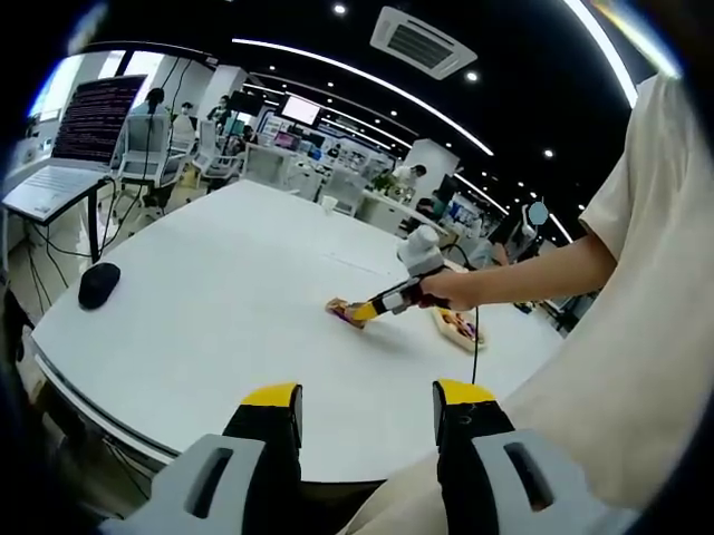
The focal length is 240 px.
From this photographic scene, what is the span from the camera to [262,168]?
172.0cm

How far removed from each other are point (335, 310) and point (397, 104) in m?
5.554

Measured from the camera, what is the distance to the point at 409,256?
0.397 m

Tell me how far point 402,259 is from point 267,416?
356 mm

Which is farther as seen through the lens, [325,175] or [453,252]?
[453,252]

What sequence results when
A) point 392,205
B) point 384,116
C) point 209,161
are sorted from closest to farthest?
point 209,161, point 392,205, point 384,116

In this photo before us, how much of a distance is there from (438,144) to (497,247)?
4.814 metres

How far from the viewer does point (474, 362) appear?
19.10 inches

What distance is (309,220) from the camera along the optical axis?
0.910 metres

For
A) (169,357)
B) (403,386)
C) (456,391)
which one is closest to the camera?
(456,391)

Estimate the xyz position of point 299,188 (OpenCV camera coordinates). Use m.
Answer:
(-0.762, -1.017, 2.608)

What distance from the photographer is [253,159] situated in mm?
1677

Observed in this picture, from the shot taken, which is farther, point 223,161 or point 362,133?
point 362,133

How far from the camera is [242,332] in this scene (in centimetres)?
31.1

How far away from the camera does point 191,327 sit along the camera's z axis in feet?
0.870

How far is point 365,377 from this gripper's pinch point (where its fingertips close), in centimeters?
25.0

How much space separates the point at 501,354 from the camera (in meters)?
0.619

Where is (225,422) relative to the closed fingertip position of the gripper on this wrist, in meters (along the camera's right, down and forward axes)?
(-0.147, 0.111, 0.063)

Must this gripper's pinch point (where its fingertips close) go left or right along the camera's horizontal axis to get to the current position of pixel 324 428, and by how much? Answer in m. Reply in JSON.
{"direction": "left", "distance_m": 0.046}

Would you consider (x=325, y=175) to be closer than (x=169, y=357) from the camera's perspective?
No

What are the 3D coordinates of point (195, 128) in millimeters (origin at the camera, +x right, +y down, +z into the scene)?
(-2272, -1975, 2130)

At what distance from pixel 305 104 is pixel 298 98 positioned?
0.399 feet

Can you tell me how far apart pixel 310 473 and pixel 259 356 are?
17.2cm

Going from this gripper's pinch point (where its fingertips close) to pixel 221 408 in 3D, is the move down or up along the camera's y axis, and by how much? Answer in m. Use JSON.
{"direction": "down", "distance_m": 0.099}

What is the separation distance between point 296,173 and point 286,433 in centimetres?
286.5

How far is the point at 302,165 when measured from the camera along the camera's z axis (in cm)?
261.7

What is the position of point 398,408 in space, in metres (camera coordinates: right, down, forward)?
(0.053, 0.203, 0.316)
